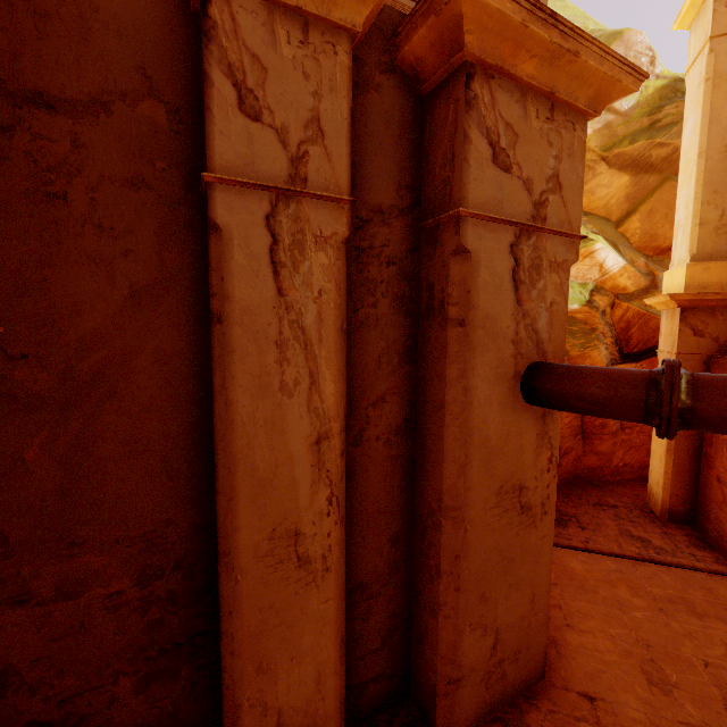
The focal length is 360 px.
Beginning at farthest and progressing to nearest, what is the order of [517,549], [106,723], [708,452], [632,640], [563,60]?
1. [708,452]
2. [632,640]
3. [517,549]
4. [563,60]
5. [106,723]

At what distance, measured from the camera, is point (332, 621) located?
3529 mm

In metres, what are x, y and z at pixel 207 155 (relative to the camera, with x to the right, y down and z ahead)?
(-1.17, -1.56, 2.72)

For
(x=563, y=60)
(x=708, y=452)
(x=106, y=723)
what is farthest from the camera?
(x=708, y=452)

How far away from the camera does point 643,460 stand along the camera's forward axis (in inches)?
453

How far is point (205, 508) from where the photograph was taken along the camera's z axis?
3.26 m

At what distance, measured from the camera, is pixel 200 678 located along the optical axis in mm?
3377

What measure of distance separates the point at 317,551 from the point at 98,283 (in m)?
2.92

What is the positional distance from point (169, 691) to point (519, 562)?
384 centimetres

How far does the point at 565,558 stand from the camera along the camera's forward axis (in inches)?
293

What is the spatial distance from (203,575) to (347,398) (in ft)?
6.84

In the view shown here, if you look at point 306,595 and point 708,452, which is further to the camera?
point 708,452

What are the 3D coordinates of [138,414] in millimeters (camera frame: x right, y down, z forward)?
(-1835, 411, 2959)

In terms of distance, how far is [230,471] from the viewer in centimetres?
300

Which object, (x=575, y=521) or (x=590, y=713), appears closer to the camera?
(x=590, y=713)

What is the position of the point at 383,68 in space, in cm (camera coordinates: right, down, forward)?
(20, -298, 368)

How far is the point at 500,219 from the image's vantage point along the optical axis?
12.1 ft

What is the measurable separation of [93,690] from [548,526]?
4.88 metres

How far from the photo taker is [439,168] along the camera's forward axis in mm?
3752

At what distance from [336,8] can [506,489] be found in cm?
485

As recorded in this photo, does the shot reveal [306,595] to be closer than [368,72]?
Yes

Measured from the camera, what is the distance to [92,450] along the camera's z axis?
112 inches

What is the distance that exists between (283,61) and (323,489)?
3.60 meters
